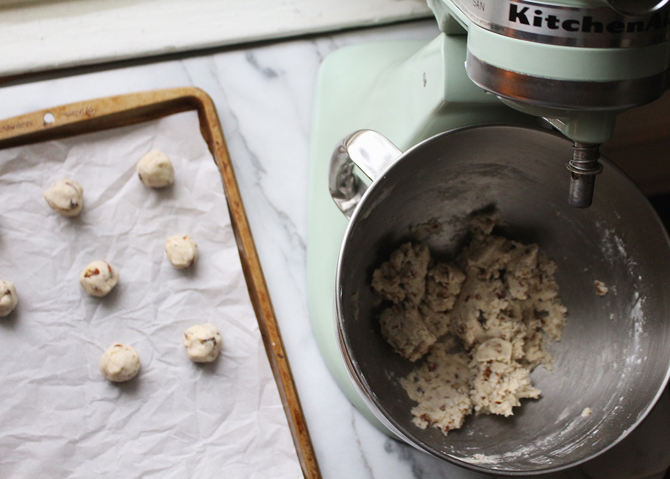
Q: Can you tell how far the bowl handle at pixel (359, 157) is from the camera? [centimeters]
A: 54
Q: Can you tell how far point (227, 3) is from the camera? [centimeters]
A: 73
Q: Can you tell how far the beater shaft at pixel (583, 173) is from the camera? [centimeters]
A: 47
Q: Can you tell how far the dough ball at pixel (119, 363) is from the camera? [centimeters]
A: 66
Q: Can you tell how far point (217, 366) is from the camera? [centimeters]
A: 69
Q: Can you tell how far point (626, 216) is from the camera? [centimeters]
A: 59
